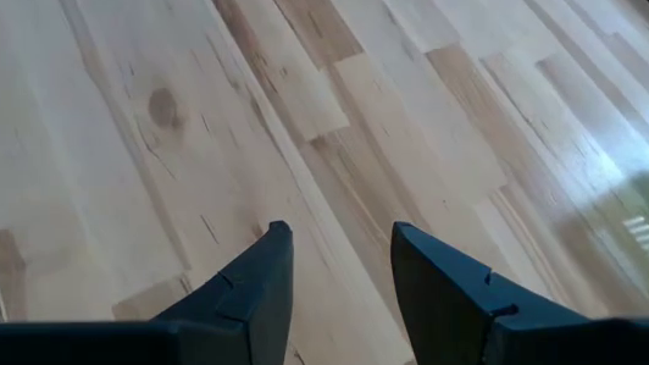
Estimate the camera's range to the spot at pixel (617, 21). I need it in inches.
I'd estimate 15.0 in.
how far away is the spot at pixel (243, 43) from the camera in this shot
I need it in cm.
It's 28.1 cm away.
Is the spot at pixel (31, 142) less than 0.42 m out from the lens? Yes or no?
yes
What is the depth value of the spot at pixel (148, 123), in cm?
Maybe 24.3 cm.
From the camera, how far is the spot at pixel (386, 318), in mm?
Depth: 231 mm.
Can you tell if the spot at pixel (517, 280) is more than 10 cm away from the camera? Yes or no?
yes
